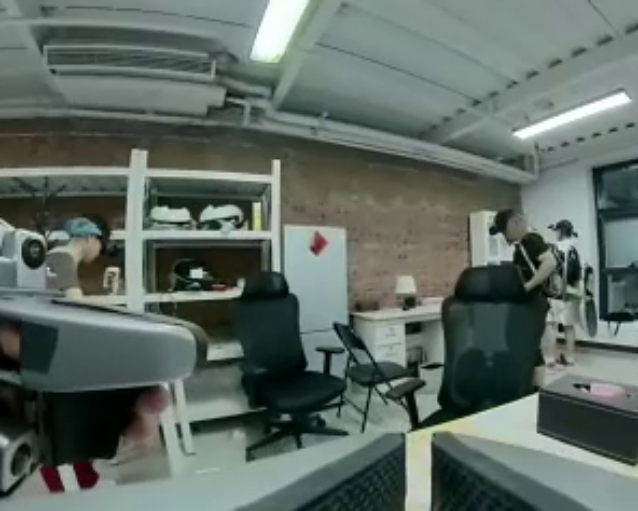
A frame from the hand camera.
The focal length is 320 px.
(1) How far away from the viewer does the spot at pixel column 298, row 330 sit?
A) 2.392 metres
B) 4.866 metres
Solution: A
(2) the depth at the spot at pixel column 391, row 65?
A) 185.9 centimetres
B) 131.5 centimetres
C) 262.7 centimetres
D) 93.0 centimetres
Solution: C
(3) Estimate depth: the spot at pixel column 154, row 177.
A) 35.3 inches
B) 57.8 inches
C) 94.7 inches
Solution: C
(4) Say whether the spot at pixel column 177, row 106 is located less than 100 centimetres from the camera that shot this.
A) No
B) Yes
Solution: A
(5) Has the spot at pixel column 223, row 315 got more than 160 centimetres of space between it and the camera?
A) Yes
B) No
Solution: A
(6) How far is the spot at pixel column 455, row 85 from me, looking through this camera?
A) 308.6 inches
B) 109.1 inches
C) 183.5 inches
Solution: B
